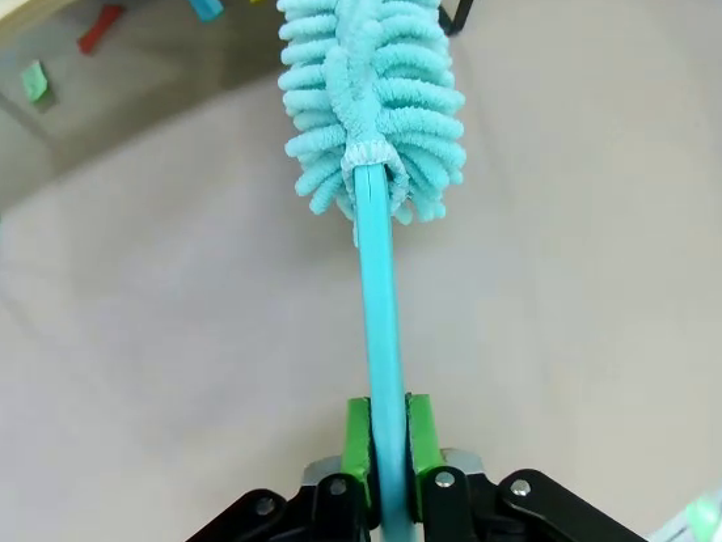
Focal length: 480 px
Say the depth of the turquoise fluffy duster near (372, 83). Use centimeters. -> 13 cm
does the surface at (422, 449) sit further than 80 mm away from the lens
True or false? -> true
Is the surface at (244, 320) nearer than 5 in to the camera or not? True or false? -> false
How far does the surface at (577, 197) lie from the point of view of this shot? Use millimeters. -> 300 mm
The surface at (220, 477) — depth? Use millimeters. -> 256 mm
